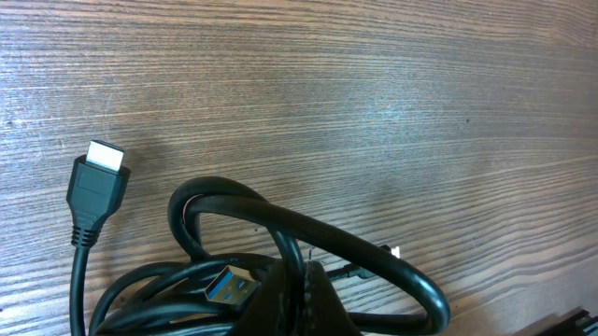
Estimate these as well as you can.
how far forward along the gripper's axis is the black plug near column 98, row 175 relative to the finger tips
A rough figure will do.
0.04 m
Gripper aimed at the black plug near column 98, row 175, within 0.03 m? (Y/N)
N
